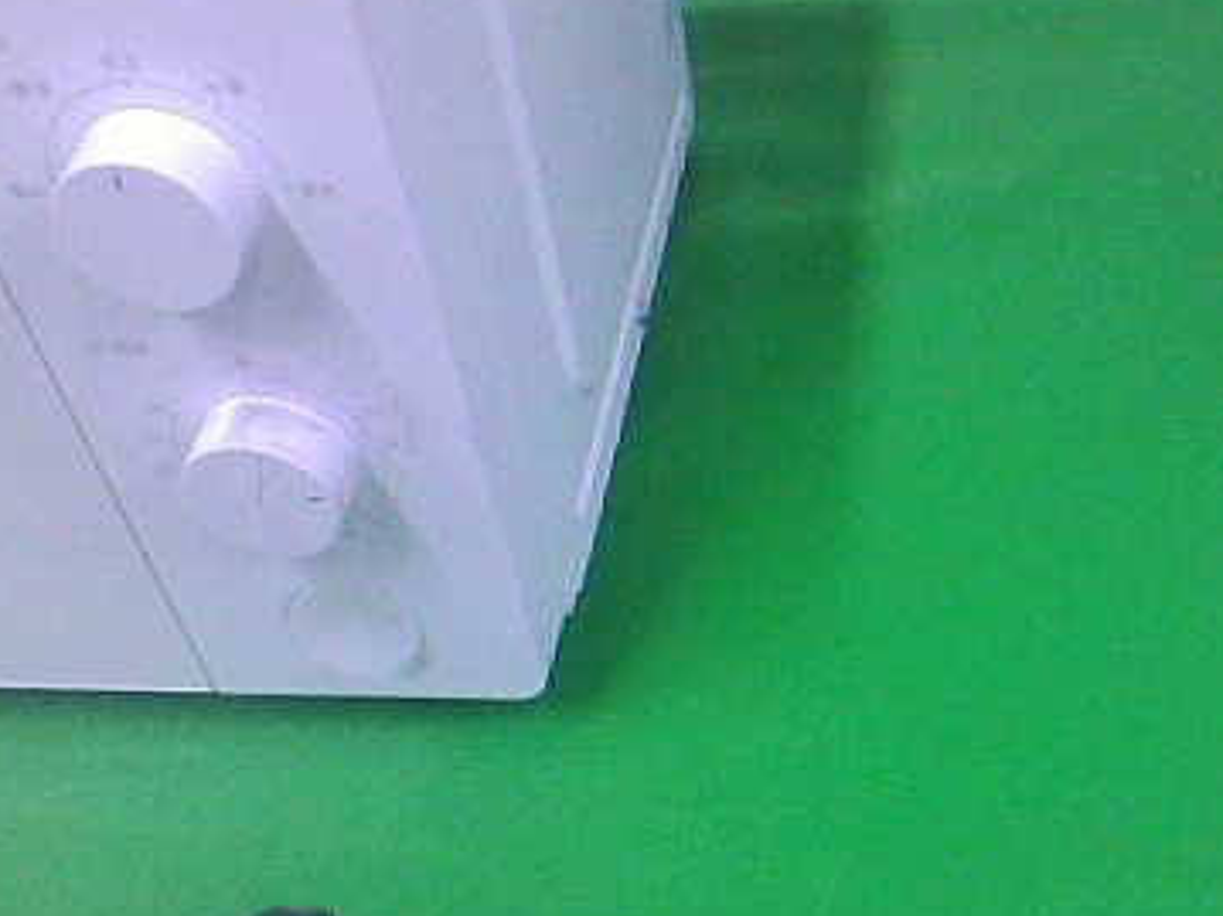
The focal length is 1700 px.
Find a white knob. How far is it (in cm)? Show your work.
Location: (158, 209)
Endpoints: (116, 293), (199, 126)
Apparent size = √((199 − 116)² + (293 − 126)²) = 186 px
Actual size ≈ 3.9 cm
Distance from the camera = focal length × actual size / apparent size = 1700 × 3.9 / 186 = 35.6 cm
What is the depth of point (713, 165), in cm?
64.2
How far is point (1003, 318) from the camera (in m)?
0.576
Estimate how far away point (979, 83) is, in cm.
66.6
